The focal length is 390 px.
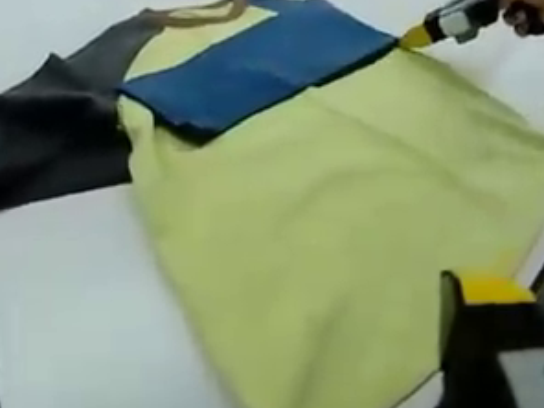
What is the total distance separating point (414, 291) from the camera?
0.214 m

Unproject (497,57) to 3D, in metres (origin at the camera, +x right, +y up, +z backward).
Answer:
(0.325, 0.180, -0.451)

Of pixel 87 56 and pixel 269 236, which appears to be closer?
pixel 269 236

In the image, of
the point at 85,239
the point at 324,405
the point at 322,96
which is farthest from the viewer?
the point at 322,96

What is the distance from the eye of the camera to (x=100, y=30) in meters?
0.380

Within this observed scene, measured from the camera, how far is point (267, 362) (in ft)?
0.589

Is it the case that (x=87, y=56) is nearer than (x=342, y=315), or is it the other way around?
(x=342, y=315)

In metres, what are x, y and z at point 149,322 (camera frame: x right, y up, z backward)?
(-0.059, -0.063, -0.185)

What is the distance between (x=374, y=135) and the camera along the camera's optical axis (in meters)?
0.304

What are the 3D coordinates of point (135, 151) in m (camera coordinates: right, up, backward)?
(-0.095, 0.035, -0.257)

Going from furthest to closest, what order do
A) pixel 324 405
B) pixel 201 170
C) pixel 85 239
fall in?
pixel 201 170 > pixel 85 239 > pixel 324 405

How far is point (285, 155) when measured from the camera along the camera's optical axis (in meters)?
0.278

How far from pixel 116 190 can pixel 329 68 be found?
0.757 ft

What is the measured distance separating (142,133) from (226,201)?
8.5 cm

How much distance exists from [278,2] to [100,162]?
13.56 inches

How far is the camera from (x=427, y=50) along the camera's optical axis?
0.428 m

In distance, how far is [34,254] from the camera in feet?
0.645

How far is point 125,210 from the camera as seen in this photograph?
23.0 centimetres

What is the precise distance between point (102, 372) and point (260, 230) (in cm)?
12.0

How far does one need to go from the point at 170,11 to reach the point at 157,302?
0.366 metres

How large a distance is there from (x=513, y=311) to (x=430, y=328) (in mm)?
124

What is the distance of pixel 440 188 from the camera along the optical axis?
0.272m

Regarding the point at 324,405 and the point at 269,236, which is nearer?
the point at 324,405
